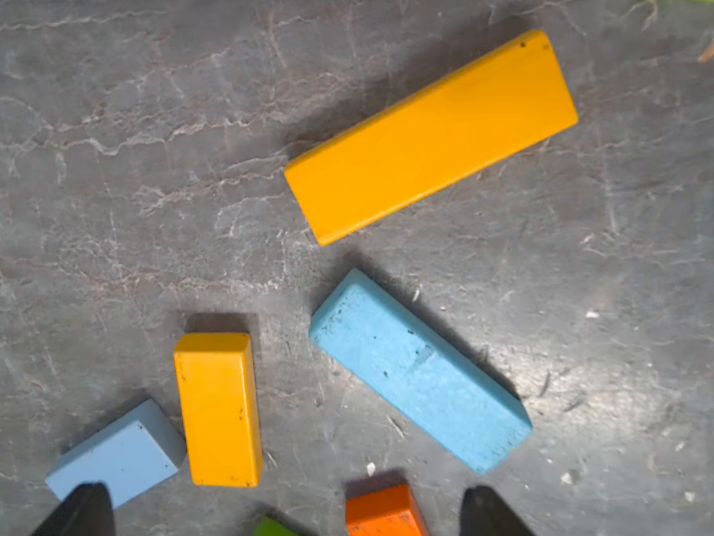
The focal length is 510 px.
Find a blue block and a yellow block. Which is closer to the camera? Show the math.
Blue block: at (368, 330), depth ≈ 18.7 cm
Yellow block: at (496, 107), depth ≈ 16.0 cm
Compare the depths: 16.0 < 18.7
Closer to the camera: yellow block
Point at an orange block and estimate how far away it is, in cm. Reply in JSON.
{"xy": [383, 518], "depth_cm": 21.0}
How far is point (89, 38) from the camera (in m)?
0.186
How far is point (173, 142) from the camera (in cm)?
19.3
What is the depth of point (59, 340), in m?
0.225
